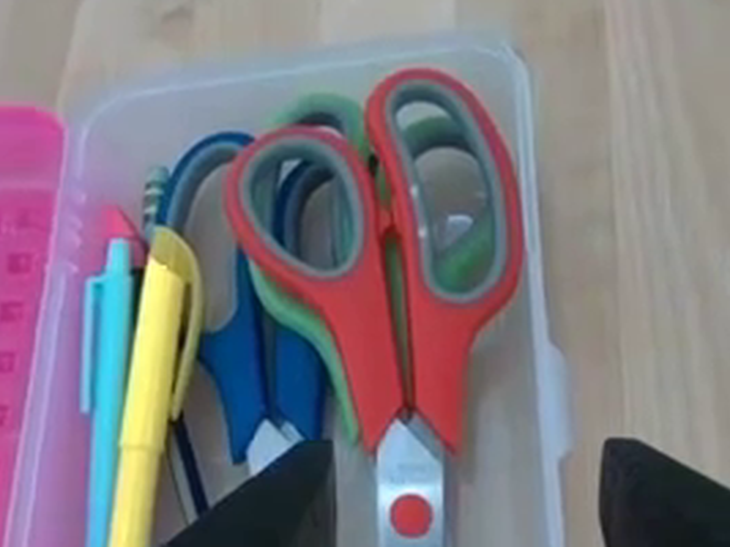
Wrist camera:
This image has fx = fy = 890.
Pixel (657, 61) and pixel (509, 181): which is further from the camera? pixel (657, 61)
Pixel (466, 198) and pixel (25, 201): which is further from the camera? pixel (25, 201)
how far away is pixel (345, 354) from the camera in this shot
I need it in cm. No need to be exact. 22
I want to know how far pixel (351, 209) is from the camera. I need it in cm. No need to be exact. 23
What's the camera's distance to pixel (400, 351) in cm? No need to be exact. 22
